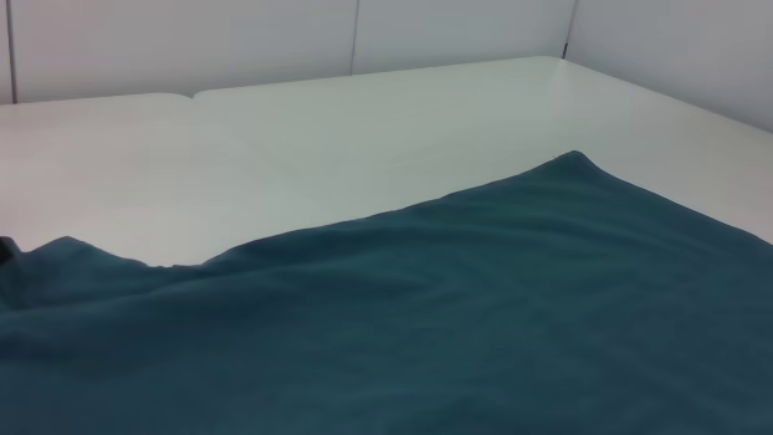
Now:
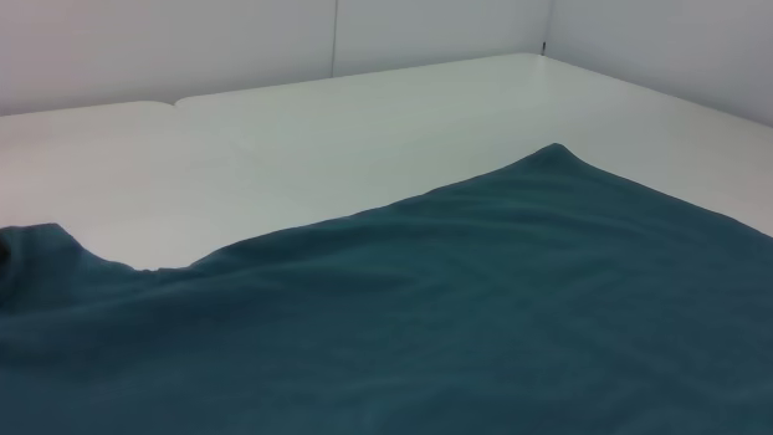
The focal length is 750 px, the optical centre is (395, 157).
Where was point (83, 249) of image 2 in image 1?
[97, 248]
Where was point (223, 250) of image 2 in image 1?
[235, 249]
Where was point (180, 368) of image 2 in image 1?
[189, 370]
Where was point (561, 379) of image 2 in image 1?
[574, 396]
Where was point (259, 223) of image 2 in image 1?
[272, 222]
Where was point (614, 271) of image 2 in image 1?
[631, 285]
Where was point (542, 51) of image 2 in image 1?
[563, 55]
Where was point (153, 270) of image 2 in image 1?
[167, 267]
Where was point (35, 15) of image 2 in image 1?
[55, 4]
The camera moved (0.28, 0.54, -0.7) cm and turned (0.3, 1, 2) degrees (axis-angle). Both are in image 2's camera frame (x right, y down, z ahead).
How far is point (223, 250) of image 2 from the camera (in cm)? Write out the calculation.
Same point in image 1: (235, 249)
Lens distortion: small
Corrected for the turn = (235, 249) rotated by (-0.3, -1, -2) degrees = (225, 259)
Parallax in y = 259 − 250 = 9 px, too small to triangulate
Estimated depth ≈ 49.5 cm
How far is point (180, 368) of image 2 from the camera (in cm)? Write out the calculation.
Same point in image 1: (189, 370)
Lens distortion: small
Corrected for the turn = (189, 370) rotated by (-0.3, -1, -2) degrees = (182, 383)
Parallax in y = 383 − 368 = 15 px
Pixels from centre = 383 − 157 = 226 px
Depth = (focal length × move down − pixels from centre × move ahead) ÷ parallax = (750 × 0.54 − 226 × (-0.7)) ÷ 15 = (405 − (-158.2)) ÷ 15 = 563.2 ÷ 15 = 37.5 cm
